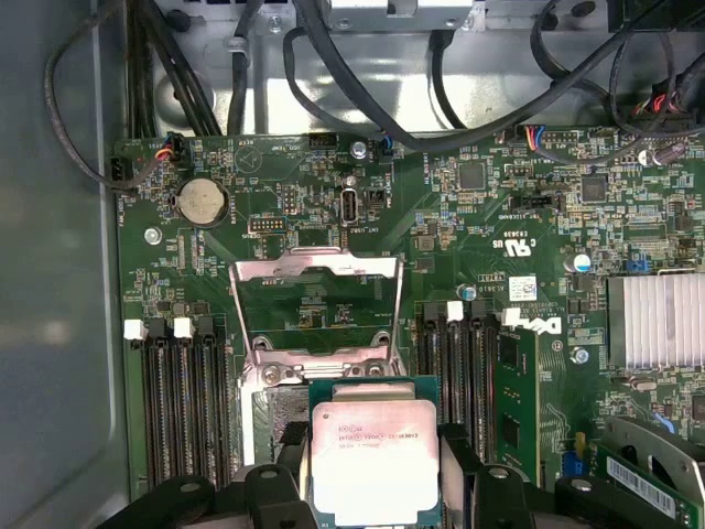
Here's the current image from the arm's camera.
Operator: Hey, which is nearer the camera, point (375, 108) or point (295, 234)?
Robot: point (375, 108)
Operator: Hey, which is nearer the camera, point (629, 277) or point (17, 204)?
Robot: point (17, 204)
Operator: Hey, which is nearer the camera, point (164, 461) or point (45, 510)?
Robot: point (45, 510)
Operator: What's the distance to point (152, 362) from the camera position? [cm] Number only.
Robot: 19
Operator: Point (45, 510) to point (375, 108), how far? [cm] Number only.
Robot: 18
